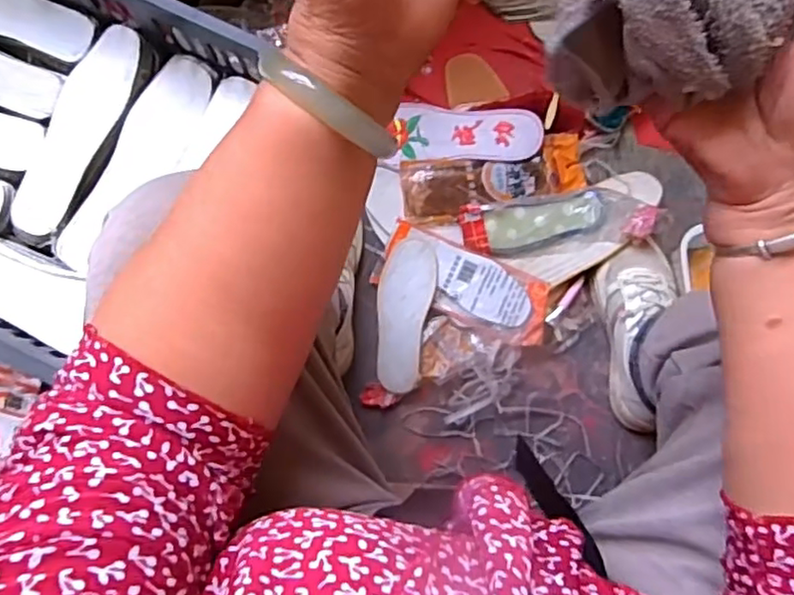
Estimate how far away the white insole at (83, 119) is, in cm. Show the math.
Edges: (129, 28), (23, 238)
Actual size ≈ 23.5 cm
Apparent size = sqrt((129 - 23)^2 + (238 - 28)^2) = 235 px
Focal length ≈ 650 px
Distance = focal length * actual size / apparent size = 650 * 23.5 / 235 = 65.0 cm
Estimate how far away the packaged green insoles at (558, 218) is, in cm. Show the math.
Edges: (461, 233), (657, 209)
Actual size ≈ 23.9 cm
Apparent size = sqrt((657 - 461)^2 + (233 - 209)^2) = 197 px
Distance = focal length * actual size / apparent size = 650 * 23.9 / 197 = 78.9 cm
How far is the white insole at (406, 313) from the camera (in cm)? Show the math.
Edges: (417, 231), (388, 392)
Actual size ≈ 19.8 cm
Apparent size = sqrt((417 - 388)^2 + (392 - 231)^2) = 164 px
Distance = focal length * actual size / apparent size = 650 * 19.8 / 164 = 78.5 cm
